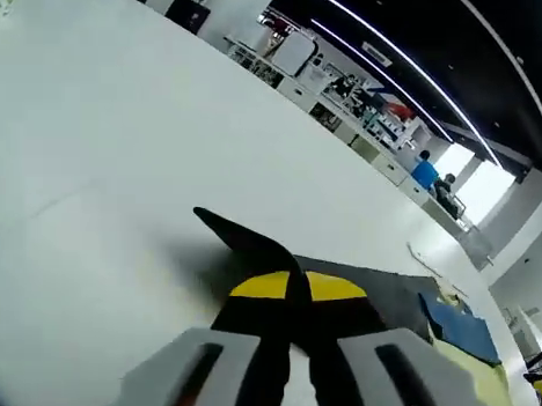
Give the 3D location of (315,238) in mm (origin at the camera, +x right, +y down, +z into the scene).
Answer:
(54, 45, 296)

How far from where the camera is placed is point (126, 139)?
0.695ft

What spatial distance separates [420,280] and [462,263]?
605 millimetres

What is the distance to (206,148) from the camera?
295 mm

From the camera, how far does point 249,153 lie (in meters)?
0.360

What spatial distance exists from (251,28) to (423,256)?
2296 millimetres

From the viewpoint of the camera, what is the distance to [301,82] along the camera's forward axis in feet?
6.649

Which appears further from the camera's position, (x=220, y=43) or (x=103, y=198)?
(x=220, y=43)

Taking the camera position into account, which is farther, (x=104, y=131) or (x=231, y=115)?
(x=231, y=115)

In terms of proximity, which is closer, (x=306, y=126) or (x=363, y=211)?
(x=363, y=211)

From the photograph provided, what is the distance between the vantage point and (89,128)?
18.2cm

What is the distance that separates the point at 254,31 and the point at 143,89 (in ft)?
6.935

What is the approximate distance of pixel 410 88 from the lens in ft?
17.087

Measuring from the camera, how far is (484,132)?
11.952 ft

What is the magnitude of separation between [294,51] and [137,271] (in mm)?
2253

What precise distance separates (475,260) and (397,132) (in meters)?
4.069

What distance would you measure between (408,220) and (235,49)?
7.937ft

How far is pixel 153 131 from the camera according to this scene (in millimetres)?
250

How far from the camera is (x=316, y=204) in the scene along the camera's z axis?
14.54 inches

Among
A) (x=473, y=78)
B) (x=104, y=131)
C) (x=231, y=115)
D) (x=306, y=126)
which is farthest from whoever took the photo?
(x=473, y=78)

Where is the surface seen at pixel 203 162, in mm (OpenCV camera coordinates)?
(-78, -45, 271)

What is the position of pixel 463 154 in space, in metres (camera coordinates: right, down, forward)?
(5.102, -1.123, 4.906)

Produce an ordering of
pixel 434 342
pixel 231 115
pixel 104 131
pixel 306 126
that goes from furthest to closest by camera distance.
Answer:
pixel 306 126 > pixel 231 115 > pixel 434 342 > pixel 104 131
